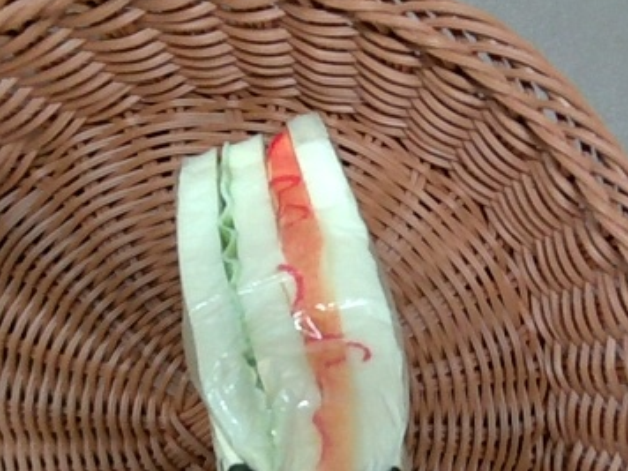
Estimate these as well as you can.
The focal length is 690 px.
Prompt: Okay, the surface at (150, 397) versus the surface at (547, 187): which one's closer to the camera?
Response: The surface at (547, 187).

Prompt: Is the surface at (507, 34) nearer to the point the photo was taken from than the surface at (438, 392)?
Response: Yes.

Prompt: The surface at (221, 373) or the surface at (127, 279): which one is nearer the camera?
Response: The surface at (221, 373).

